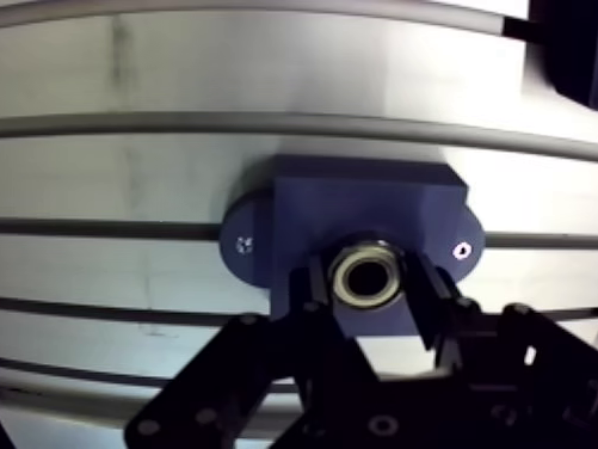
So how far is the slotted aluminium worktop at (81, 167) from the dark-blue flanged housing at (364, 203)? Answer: 12.0 centimeters.
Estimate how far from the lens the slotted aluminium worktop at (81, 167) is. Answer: 18.2 centimeters.
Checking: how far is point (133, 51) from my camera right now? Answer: 16.1 centimeters.
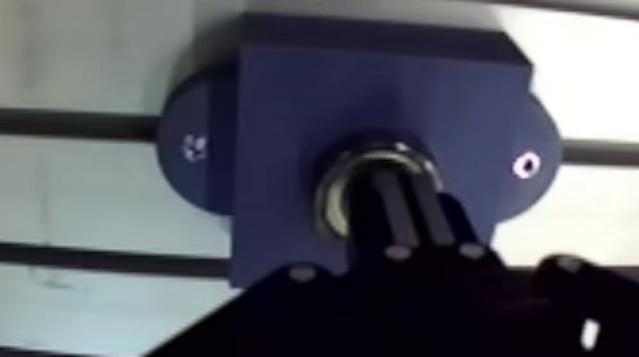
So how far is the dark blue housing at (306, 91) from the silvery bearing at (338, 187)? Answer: 2.5 centimeters.
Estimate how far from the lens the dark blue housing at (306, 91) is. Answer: 18.0 centimeters.
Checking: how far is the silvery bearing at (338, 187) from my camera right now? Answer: 18.5 centimeters.
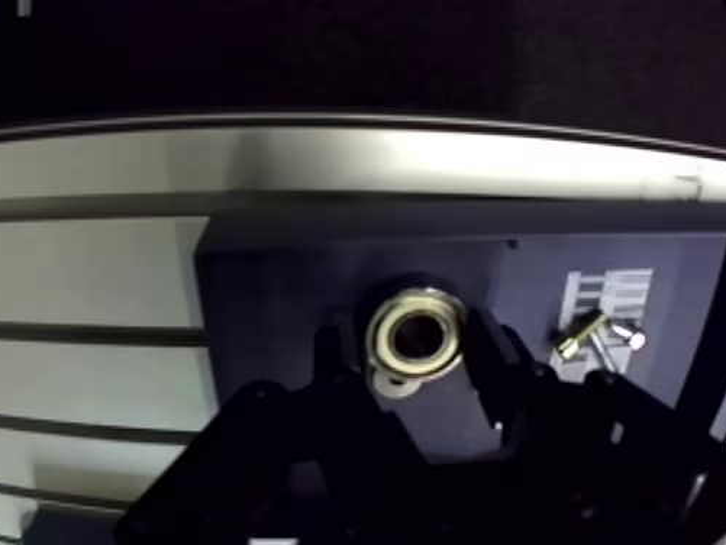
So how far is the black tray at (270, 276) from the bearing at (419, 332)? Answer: 5.1 centimeters.
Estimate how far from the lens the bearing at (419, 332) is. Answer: 18.0 centimeters.
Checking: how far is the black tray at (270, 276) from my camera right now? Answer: 17.4 centimeters.
